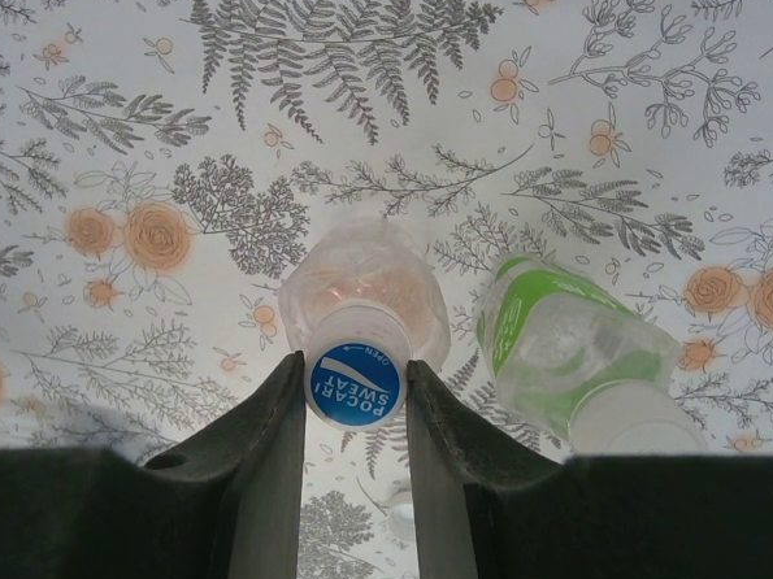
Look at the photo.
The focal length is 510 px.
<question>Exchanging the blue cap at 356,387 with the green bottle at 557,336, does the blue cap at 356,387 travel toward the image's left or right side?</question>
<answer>right</answer>
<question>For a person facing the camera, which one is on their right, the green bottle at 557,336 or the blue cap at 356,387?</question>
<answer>the blue cap</answer>
